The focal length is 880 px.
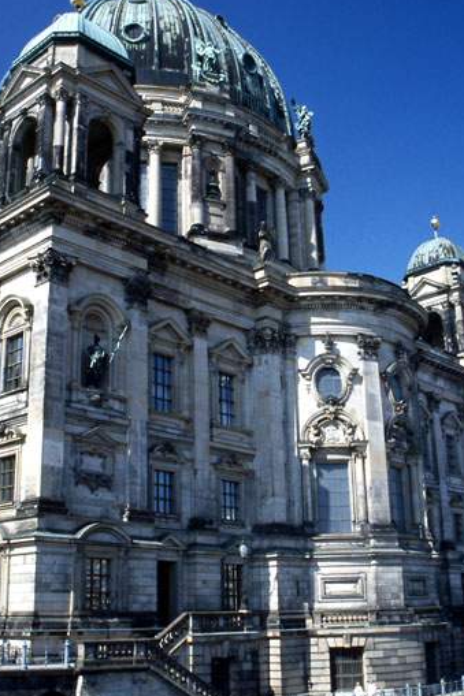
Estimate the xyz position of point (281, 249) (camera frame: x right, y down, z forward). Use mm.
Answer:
(2980, -5963, 52981)

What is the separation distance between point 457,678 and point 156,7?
4390 cm

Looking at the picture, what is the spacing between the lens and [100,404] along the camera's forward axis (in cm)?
3382

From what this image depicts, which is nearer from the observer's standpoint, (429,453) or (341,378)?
(341,378)

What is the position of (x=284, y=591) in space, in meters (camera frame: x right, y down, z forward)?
(2.29, 10.72, 38.62)

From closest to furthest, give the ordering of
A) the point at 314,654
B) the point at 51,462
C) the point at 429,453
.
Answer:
the point at 51,462
the point at 314,654
the point at 429,453

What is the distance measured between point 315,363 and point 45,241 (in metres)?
15.7

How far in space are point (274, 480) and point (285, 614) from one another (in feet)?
19.5

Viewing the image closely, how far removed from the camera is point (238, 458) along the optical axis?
40.1m

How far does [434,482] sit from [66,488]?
28.2m

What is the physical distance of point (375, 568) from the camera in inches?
1577

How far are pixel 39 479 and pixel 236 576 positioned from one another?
11.6m

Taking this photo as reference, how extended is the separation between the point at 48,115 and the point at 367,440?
20813 mm

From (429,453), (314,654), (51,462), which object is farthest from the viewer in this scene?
(429,453)

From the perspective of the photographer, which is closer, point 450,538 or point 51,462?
point 51,462

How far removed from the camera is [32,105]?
3708cm

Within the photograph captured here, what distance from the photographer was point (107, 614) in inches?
1241

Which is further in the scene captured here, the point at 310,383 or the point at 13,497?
the point at 310,383

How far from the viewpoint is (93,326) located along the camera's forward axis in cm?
3493

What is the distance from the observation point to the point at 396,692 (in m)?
37.2

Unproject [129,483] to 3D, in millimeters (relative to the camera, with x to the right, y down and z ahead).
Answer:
(-3994, 5270, 34042)

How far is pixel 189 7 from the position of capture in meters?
57.6

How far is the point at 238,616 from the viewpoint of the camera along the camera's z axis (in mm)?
35974
